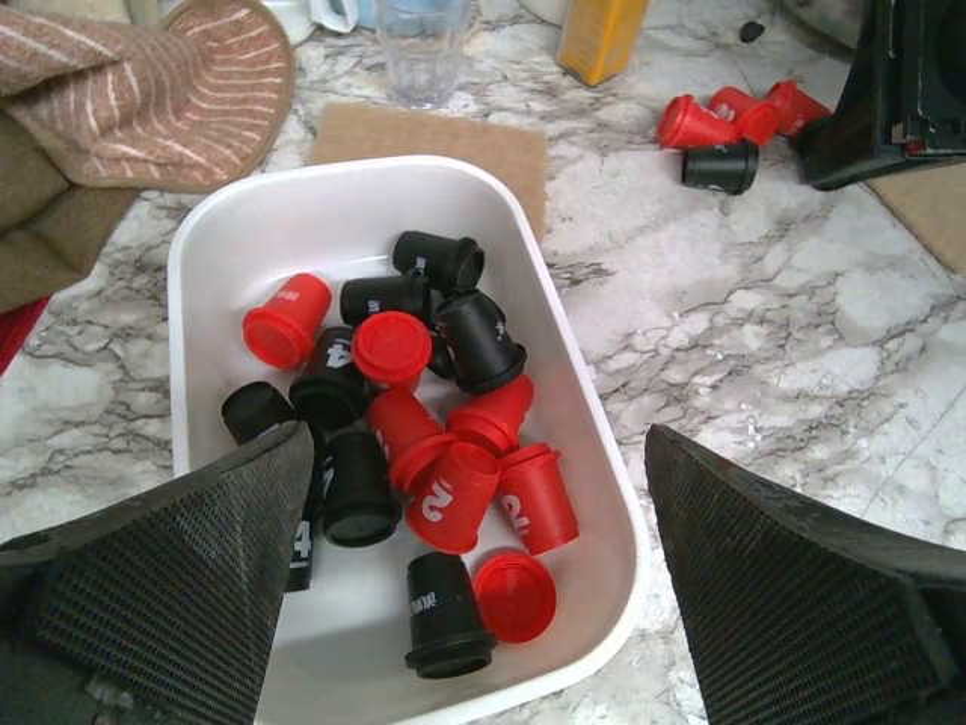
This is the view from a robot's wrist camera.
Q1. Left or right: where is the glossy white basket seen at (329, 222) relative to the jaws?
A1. left

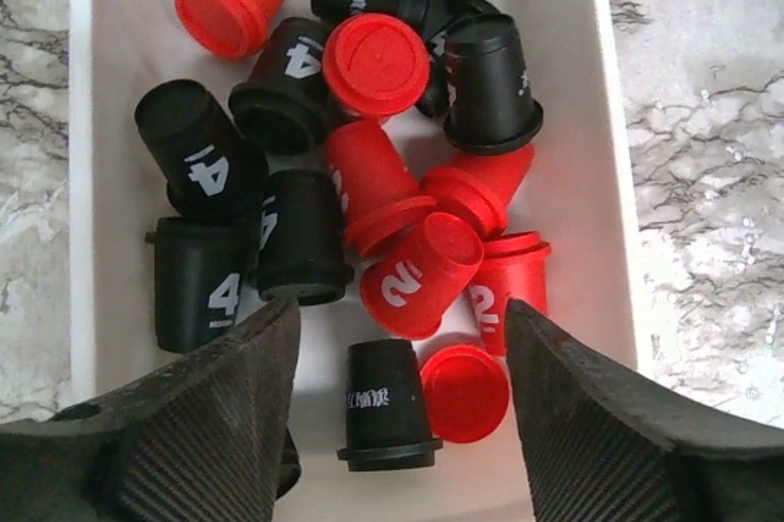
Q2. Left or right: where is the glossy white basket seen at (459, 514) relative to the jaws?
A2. right

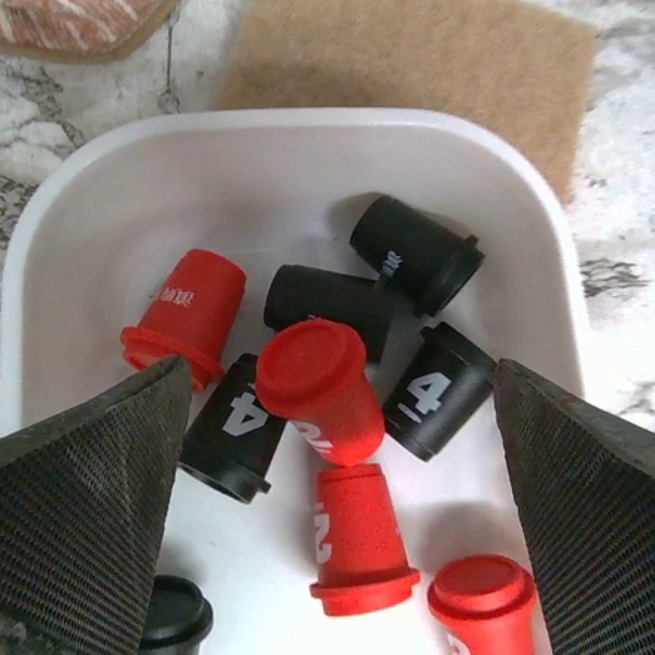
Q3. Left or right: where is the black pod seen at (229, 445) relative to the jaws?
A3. left

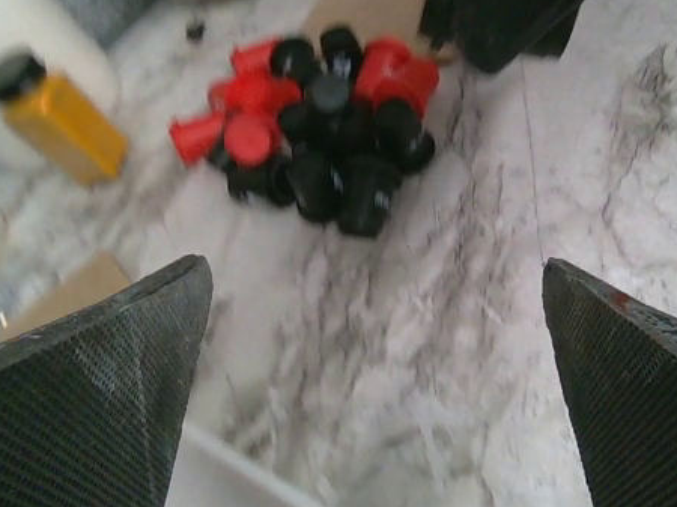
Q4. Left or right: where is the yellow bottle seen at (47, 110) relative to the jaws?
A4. left

